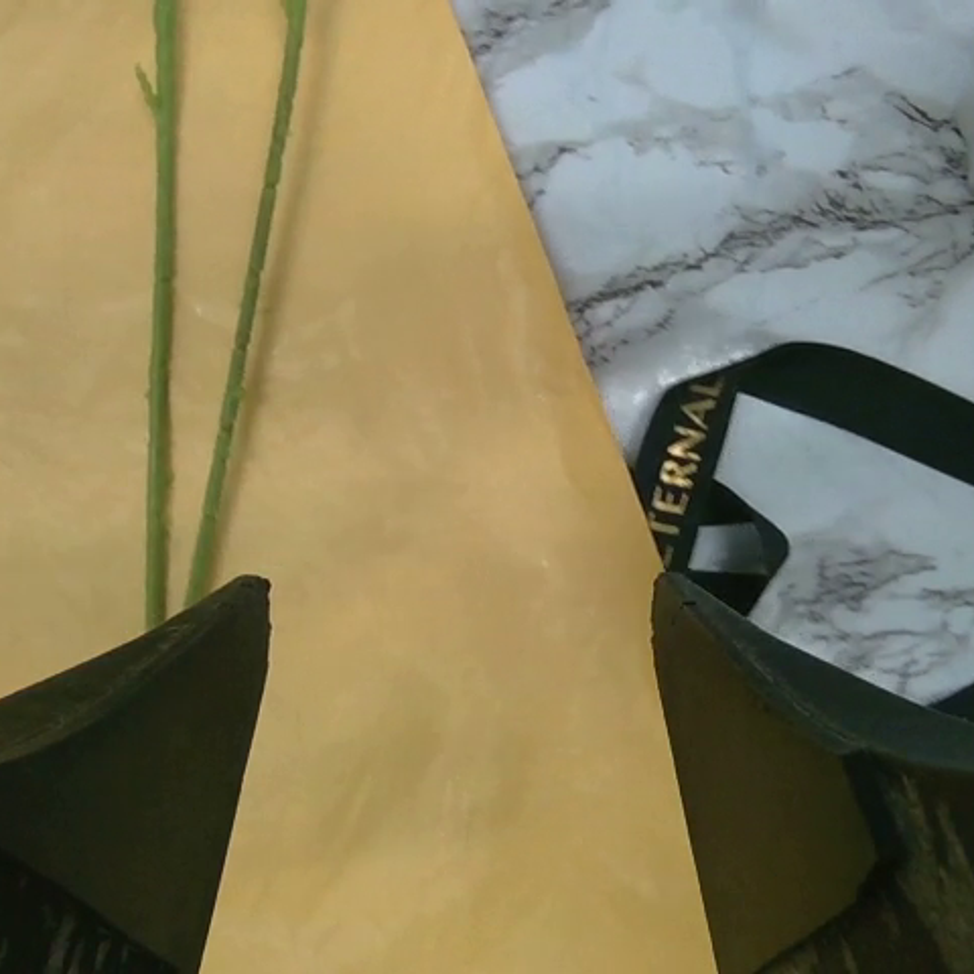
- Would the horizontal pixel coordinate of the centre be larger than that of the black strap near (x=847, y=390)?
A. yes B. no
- B
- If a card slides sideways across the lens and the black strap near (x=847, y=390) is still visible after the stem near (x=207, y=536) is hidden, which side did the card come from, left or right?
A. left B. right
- A
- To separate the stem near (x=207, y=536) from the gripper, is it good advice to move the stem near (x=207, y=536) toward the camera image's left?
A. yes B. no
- A
